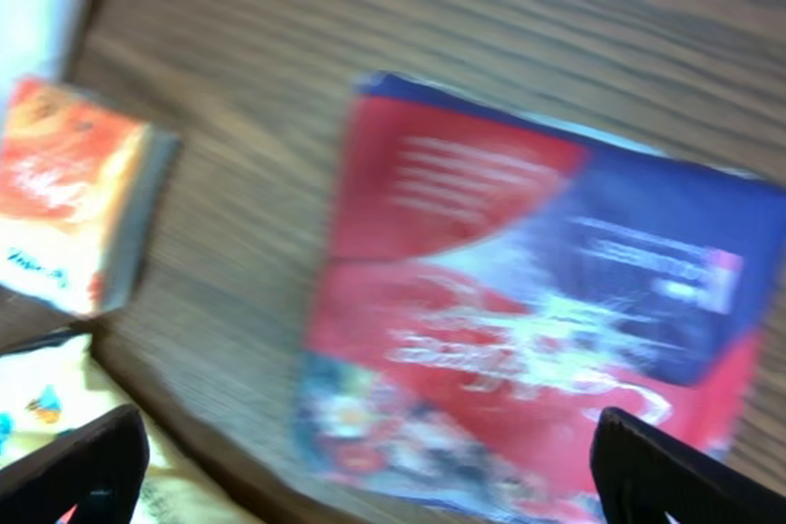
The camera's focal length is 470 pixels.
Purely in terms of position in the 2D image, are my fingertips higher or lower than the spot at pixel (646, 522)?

higher

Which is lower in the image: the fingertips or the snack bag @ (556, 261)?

the fingertips

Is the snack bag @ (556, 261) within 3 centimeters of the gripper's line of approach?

no

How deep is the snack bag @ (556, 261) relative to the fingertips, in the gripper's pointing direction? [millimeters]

45 millimeters

